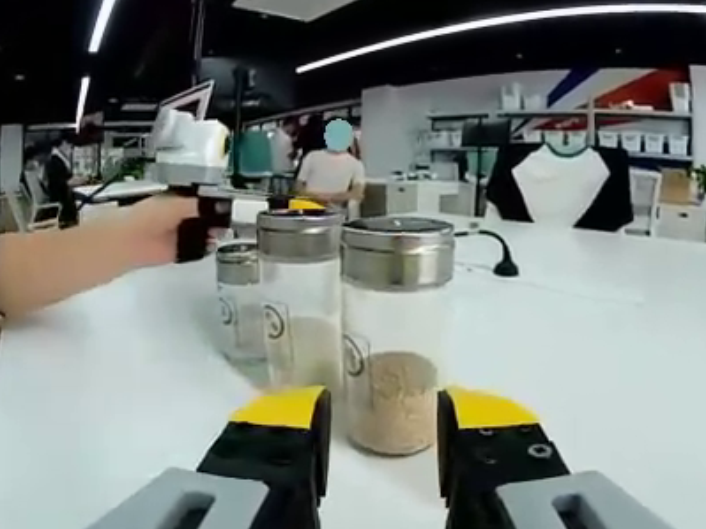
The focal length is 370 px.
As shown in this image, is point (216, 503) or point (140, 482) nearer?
point (216, 503)

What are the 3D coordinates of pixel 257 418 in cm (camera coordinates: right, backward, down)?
(-2.4, -8.4, 3.8)

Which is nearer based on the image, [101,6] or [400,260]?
[400,260]

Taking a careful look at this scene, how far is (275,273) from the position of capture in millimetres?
217

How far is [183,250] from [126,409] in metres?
0.183

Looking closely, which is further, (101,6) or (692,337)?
(101,6)

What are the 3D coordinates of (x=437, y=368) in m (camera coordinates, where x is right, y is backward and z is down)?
(0.042, -0.181, 0.054)

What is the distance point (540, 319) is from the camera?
0.358m

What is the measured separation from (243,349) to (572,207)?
1.044 m

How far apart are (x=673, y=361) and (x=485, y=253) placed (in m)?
0.446

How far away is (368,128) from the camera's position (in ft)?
18.683

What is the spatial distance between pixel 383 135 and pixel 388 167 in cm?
52.4

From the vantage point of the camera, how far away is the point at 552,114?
14.397 ft

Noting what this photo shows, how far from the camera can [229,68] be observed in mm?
1935

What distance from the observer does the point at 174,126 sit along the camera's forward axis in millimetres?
303

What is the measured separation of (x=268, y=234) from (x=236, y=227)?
14.5cm

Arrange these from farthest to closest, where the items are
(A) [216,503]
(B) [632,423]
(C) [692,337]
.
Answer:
(C) [692,337]
(B) [632,423]
(A) [216,503]

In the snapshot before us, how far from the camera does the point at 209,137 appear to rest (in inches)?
12.74

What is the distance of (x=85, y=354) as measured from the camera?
26.6 cm

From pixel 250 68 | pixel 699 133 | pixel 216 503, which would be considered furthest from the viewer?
pixel 699 133

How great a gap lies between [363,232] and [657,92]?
215.12 inches

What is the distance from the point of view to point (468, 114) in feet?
16.431

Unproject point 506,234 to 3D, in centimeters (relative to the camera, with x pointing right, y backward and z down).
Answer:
(37.8, -86.4, -6.9)
